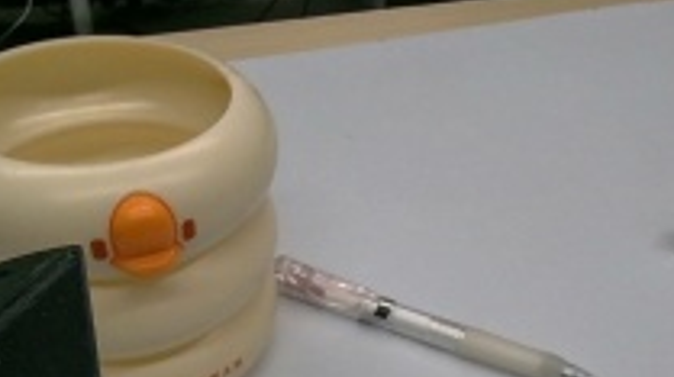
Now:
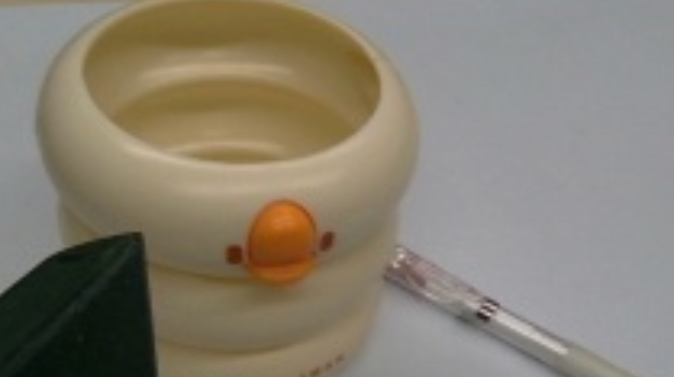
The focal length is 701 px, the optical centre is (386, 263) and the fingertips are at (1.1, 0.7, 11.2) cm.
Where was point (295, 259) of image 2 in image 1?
[158, 248]
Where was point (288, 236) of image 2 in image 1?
[147, 226]
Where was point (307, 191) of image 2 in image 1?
[165, 185]
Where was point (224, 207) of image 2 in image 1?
[84, 205]
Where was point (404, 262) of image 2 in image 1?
[300, 276]
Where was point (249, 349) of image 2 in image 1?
[141, 358]
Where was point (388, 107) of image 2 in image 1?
[240, 109]
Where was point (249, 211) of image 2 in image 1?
[108, 205]
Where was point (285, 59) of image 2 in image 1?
[151, 95]
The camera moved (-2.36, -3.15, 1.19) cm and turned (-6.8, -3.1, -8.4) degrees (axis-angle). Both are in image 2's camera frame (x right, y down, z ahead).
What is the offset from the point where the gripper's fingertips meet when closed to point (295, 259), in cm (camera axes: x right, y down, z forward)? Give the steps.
Match in image 1: (158, 248)
Lens distortion: small
With the camera's turn undone = (158, 248) rotated by (6.8, 3.1, 8.4) degrees = (207, 135)
Disparity in y = 135 - 259 = -124 px
Pixels from centre = 135 - 263 = -128 px
Depth = (focal length * move down - pixels from centre * move ahead) / disparity = (701 * (-3.15) - (-128) * 1.19) / (-124) = (-2208.15 - (-152.32)) / (-124) = -2055.83 / (-124) = 16.6 cm
Right of the camera = (x - centre x) * depth / focal length = (295 - 386) * 16.6 / 701 = -2.2 cm
Down from the camera = (y - centre y) * depth / focal length = (259 - 263) * 16.6 / 701 = -0.1 cm
Offset = (right, down, depth) - fingertips = (-2.2, -0.1, 16.6) - (1.1, 0.7, 11.2) = (-3.3, -0.8, 5.4) cm
Between the fingers? no
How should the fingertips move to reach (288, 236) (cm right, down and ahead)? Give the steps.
Match in image 1: (147, 226)
Lens distortion: small
With the camera's turn undone = (147, 226) rotated by (6.8, 3.1, 8.4) degrees = (199, 111)
Disparity in y = 111 - 236 = -125 px
Pixels from centre = 111 - 263 = -152 px
Depth = (focal length * move down - pixels from centre * move ahead) / disparity = (701 * (-3.15) - (-152) * 1.19) / (-125) = (-2208.15 - (-180.88)) / (-125) = -2027.27 / (-125) = 16.2 cm
Right of the camera = (x - centre x) * depth / focal length = (288 - 386) * 16.2 / 701 = -2.3 cm
Down from the camera = (y - centre y) * depth / focal length = (236 - 263) * 16.2 / 701 = -0.6 cm
Offset = (right, down, depth) - fingertips = (-2.3, -0.6, 16.2) - (1.1, 0.7, 11.2) = (-3.4, -1.3, 5.0) cm
Between the fingers? no
